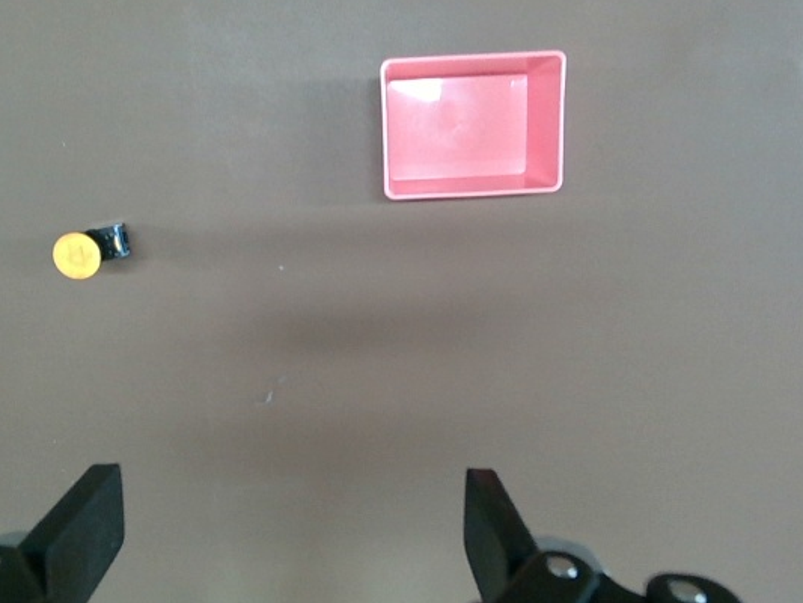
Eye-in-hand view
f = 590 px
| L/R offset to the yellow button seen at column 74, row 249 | Left by 203mm. |
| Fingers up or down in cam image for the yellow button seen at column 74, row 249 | Up. |
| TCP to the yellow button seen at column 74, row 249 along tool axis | 322mm. |
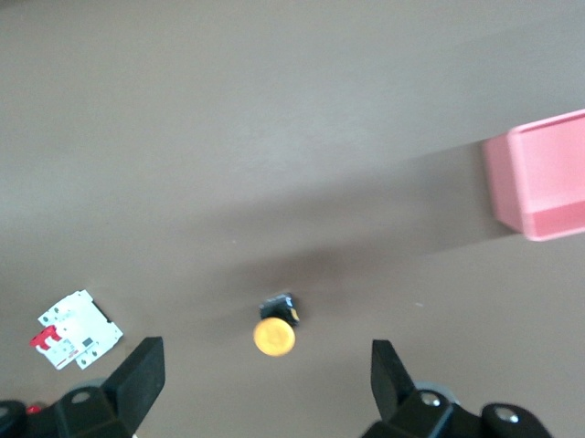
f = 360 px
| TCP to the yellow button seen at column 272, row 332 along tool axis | 176mm. |
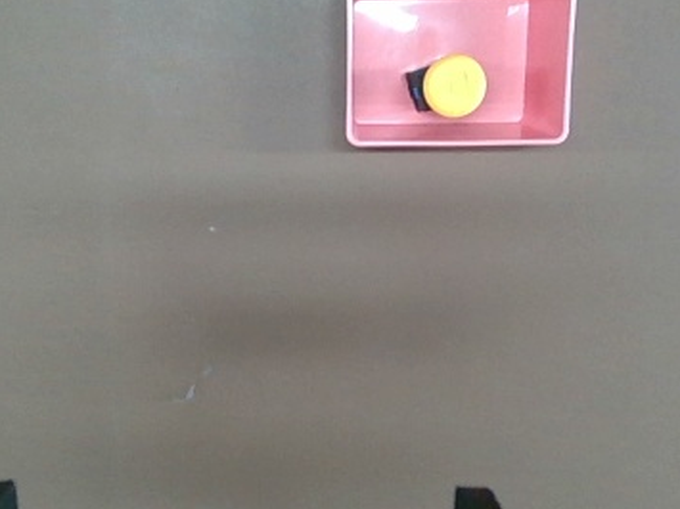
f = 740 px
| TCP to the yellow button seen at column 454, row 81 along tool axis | 311mm. |
